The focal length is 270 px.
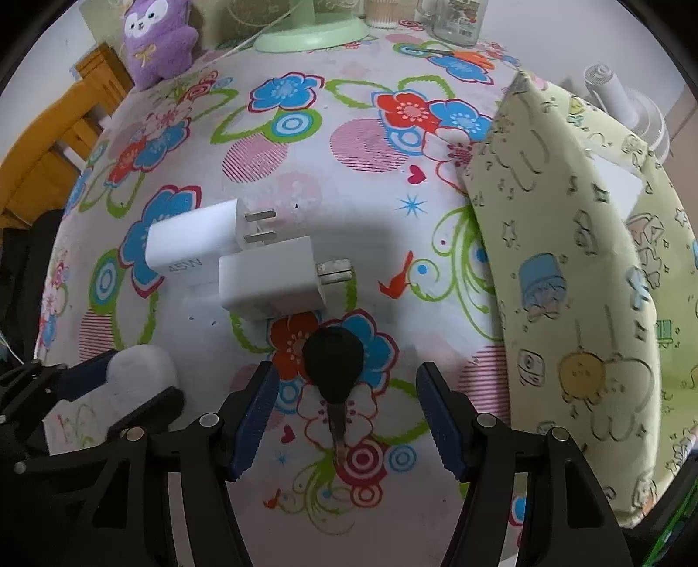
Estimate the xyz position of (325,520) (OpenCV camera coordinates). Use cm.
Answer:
(-1.2, 12.6, 11.4)

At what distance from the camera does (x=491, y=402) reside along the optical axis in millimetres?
129

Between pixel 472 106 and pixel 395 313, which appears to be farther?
pixel 472 106

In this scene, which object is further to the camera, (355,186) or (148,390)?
(355,186)

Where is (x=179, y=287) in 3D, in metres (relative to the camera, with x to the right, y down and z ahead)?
(-0.110, -0.007, 0.152)

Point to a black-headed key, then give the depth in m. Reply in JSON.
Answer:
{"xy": [333, 364], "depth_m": 0.135}

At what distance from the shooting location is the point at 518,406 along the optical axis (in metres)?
0.107

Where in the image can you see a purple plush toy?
(157, 39)

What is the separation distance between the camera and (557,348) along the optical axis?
0.082 meters

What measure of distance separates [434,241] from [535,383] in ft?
0.328

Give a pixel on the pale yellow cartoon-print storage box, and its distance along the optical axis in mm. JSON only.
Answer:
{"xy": [575, 305], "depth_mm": 71}

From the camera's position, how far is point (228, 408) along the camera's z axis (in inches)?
3.12

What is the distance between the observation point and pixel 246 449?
0.071 m

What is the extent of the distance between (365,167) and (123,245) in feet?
0.674

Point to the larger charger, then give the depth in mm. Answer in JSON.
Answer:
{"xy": [196, 242], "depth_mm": 111}

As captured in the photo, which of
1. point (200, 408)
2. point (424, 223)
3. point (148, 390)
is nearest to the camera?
point (148, 390)

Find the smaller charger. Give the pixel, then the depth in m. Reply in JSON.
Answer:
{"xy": [271, 284], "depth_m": 0.111}

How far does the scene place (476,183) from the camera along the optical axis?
143 mm

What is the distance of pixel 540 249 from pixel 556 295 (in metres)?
0.021

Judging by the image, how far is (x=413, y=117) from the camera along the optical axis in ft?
0.614

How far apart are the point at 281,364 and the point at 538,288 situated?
0.435 feet

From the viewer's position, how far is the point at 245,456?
0.228 ft
